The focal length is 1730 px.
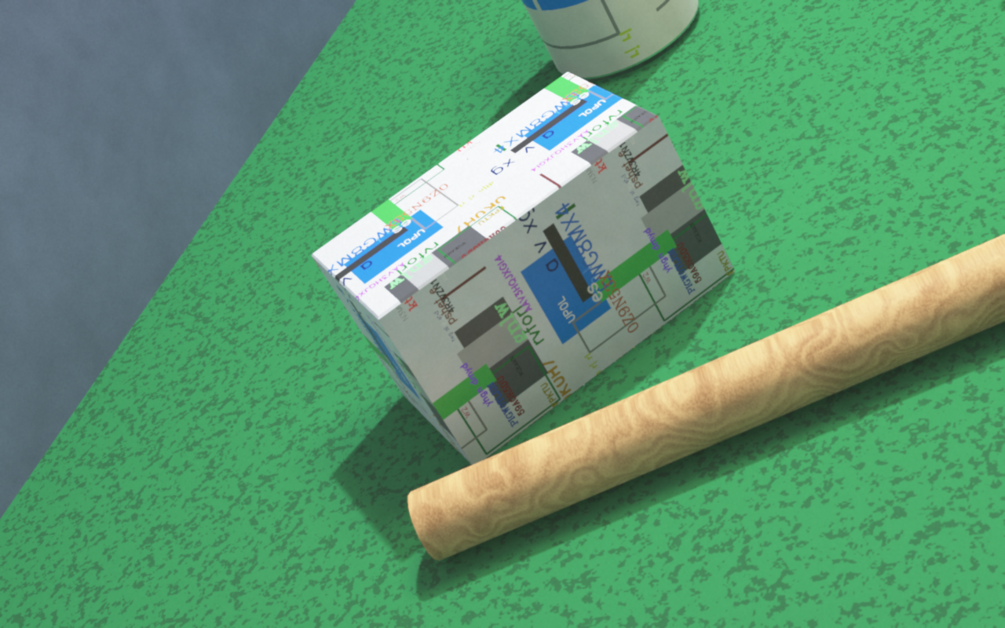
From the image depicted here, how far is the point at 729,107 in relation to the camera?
72.9cm

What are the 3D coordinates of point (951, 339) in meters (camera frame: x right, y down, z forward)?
(0.140, 0.008, 0.539)

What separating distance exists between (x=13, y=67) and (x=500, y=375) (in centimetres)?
31.8

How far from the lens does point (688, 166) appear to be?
708 mm

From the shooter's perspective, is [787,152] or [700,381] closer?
[700,381]

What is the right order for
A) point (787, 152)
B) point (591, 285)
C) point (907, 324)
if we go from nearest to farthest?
1. point (907, 324)
2. point (591, 285)
3. point (787, 152)

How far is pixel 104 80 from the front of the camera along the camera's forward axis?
838 mm

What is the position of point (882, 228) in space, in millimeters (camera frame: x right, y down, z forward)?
(135, -31, 615)

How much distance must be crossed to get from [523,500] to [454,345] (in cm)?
6.4

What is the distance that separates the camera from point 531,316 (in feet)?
1.981

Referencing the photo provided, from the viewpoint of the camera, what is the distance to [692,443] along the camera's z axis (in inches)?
21.82

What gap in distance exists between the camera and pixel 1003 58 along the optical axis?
663 mm

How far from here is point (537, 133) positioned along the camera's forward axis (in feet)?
2.059

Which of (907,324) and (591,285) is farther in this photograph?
(591,285)

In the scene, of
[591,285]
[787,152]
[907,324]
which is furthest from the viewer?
[787,152]

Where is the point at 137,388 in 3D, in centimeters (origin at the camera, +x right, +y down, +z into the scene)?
(-16.5, 3.4, 78.0)

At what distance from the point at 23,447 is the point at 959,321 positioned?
1.389 feet

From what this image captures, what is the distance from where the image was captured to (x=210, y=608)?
624 millimetres

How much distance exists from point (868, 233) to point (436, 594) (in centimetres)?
20.0

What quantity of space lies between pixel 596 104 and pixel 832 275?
0.343 feet

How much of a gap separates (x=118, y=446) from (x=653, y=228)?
27.1cm

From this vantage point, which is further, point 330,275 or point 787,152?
point 787,152

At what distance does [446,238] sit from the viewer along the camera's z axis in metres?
0.599
